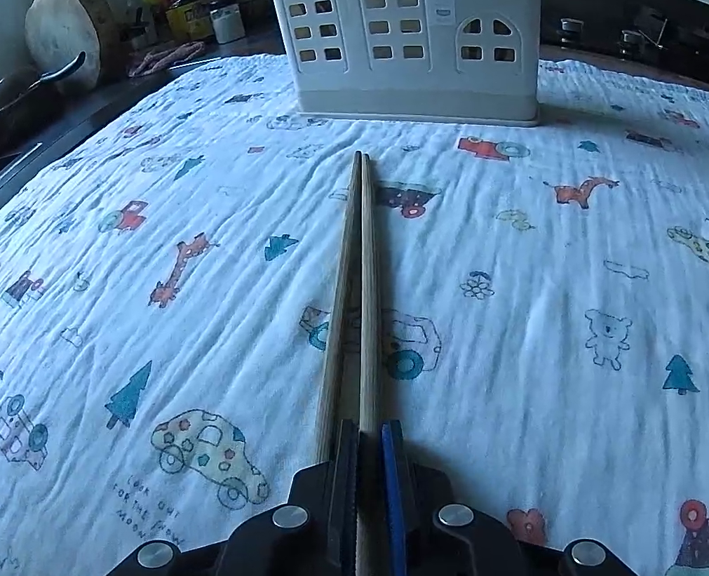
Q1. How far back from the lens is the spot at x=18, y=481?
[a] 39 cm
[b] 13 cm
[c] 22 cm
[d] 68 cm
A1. b

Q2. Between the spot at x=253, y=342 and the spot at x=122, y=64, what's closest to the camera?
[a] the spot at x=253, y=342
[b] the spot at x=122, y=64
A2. a

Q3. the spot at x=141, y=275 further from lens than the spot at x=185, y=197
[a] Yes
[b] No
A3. b

